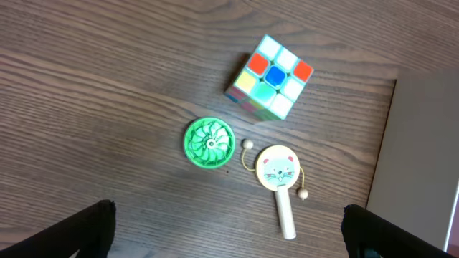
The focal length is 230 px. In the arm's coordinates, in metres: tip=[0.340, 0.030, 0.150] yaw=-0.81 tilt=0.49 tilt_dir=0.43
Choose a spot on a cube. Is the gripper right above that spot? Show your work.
Cube: at (265, 89)
Spot straight below the gripper: (205, 164)
Gap right in the picture ≈ 0.049 m
Gap up in the picture ≈ 0.070 m
Picture right, in the arm's axes = (cos(yaw), sin(yaw)) = (cos(-0.81), sin(-0.81)) = (0.689, -0.724)
Picture up, in the arm's axes = (-sin(yaw), cos(yaw)) = (0.724, 0.689)
Move = gap right × picture right + gap up × picture up = 0.049 × (0.689, -0.724) + 0.070 × (0.724, 0.689) = (0.084, 0.013) m
Goal = tip + move = (0.340, 0.030) + (0.084, 0.013) = (0.424, 0.043) m
Length of the move = √(0.084² + 0.013²) = 0.085 m
Lined up (within 0.02 m)? 0.085 ≥ 0.02, so no
